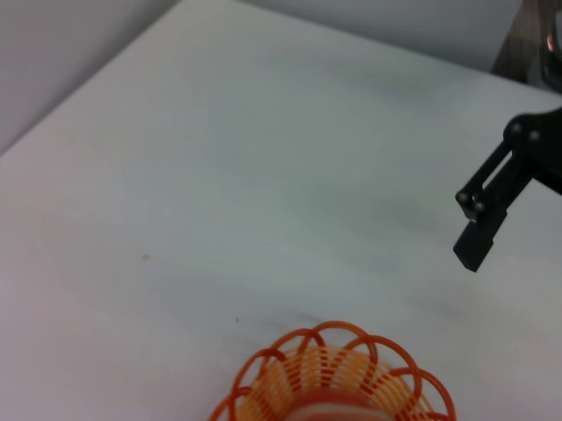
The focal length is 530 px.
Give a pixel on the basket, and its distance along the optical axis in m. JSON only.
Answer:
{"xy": [338, 374], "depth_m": 0.283}

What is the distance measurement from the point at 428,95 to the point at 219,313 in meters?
0.328

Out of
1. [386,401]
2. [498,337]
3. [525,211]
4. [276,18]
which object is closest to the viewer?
[386,401]

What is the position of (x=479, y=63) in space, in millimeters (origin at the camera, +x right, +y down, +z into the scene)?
(228, -167, 601)

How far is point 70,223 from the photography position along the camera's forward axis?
1.217 feet

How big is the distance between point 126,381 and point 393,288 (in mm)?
181

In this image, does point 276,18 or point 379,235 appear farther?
point 276,18

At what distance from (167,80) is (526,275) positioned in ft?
1.135

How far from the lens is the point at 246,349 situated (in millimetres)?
321

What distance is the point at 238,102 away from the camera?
1.609ft

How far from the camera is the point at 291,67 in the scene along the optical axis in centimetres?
54.3

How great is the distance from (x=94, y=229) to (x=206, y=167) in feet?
0.331

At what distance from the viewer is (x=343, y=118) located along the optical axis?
1.616ft

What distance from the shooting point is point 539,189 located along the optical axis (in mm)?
457

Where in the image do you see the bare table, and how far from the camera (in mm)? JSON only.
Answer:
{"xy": [219, 159], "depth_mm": 435}

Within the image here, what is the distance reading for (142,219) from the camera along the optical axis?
0.381m

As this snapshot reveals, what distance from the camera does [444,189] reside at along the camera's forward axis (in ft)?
1.448

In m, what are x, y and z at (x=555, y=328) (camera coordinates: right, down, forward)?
(0.186, 0.077, 0.359)

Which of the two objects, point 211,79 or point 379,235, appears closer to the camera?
point 379,235
